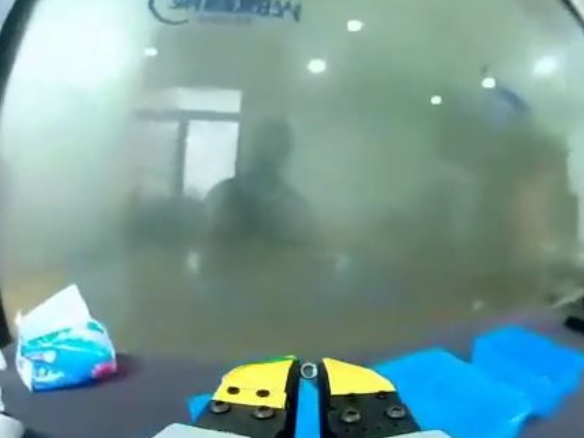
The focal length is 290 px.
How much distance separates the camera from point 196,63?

It's 33.9 cm away.

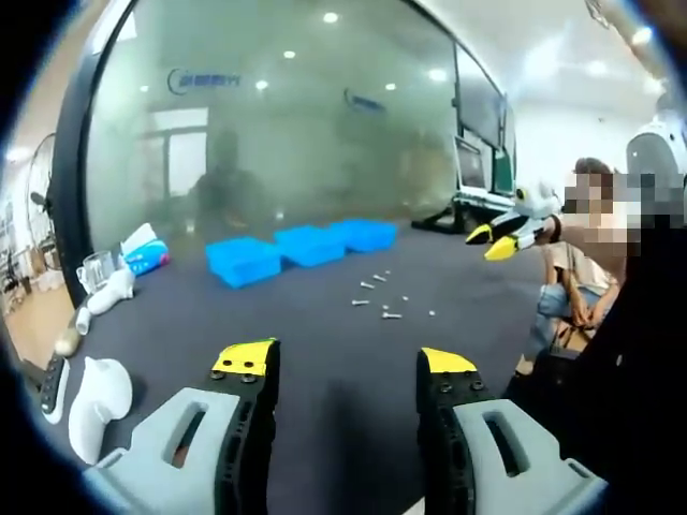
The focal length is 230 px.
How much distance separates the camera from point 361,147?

It's 83.1 cm away.

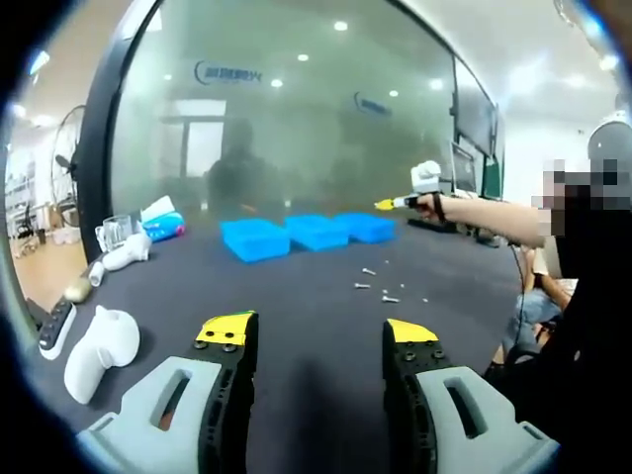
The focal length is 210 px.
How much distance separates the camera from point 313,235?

It's 50.0 cm away.

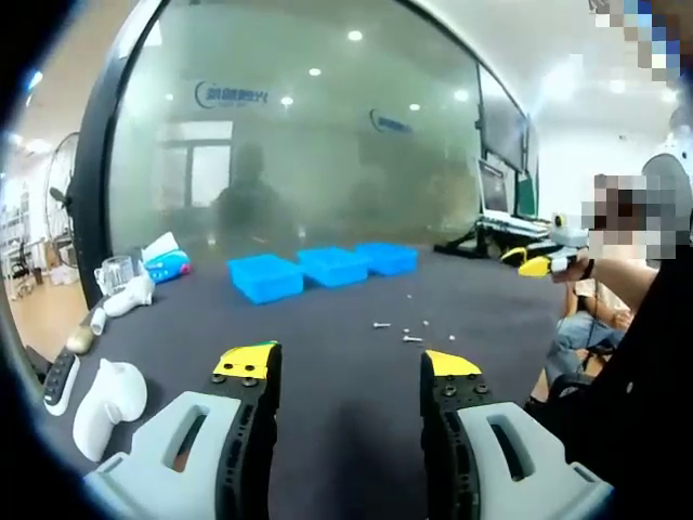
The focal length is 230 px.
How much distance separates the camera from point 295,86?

It's 60.2 cm away.

